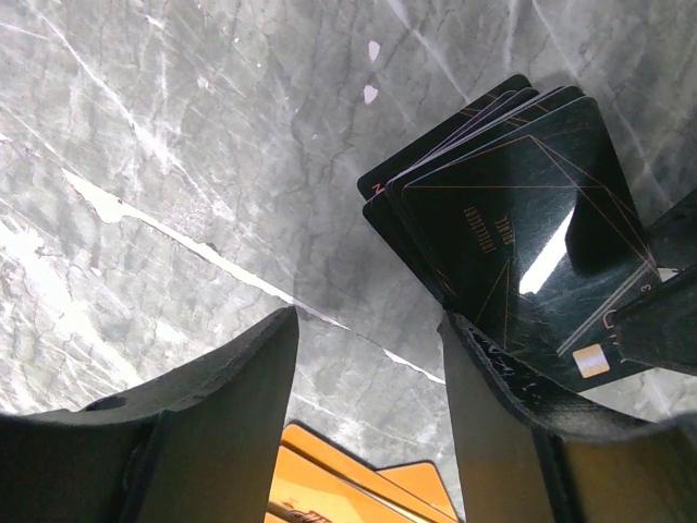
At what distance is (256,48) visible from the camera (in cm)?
12.7

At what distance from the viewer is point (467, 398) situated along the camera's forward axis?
0.101 meters

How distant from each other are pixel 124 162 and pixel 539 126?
12.0 cm

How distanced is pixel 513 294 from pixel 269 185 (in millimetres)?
79

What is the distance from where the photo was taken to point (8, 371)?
0.195m

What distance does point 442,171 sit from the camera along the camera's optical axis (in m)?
0.125

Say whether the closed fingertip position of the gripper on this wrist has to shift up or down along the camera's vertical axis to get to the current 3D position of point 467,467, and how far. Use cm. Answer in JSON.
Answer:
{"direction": "down", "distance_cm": 2.7}

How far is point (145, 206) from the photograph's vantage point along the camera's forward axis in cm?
15.3

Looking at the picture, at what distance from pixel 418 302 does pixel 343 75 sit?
0.071 m

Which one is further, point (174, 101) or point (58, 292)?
point (58, 292)

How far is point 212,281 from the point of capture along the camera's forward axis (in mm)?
160

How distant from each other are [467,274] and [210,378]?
78 mm

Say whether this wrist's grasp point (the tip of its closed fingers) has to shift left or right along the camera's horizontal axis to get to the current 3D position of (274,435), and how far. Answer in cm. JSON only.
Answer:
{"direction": "left", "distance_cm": 2.6}

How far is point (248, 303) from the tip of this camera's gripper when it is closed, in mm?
42

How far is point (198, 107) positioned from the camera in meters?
0.136

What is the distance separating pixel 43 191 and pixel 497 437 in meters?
0.155

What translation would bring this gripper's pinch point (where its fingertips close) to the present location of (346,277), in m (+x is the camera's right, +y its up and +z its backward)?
(-0.007, 0.013, -0.001)

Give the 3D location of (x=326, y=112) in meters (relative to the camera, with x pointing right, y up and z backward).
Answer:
(-0.006, 0.041, -0.130)

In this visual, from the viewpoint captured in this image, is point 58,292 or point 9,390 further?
point 9,390

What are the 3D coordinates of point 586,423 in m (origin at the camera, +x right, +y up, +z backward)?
(0.033, -0.022, -0.061)

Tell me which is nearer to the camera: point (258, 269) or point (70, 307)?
point (258, 269)

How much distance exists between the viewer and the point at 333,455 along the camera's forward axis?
18.1 cm

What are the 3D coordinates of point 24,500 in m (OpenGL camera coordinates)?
(-0.030, -0.022, -0.046)

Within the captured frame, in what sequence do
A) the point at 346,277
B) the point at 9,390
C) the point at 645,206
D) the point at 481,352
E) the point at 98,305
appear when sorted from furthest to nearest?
the point at 9,390 > the point at 98,305 > the point at 346,277 > the point at 645,206 > the point at 481,352

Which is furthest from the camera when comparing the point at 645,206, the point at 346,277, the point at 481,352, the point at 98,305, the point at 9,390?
the point at 9,390

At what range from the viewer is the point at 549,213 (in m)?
0.123
